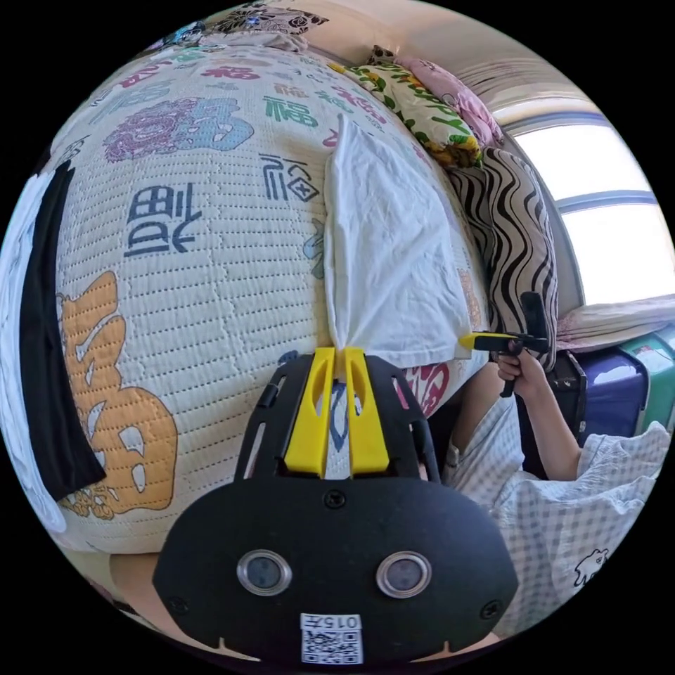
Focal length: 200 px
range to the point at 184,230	3.9 inches
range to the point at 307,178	6.5 inches
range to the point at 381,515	1.6 inches
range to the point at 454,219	19.3 inches
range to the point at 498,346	10.9 inches
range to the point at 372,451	2.5 inches
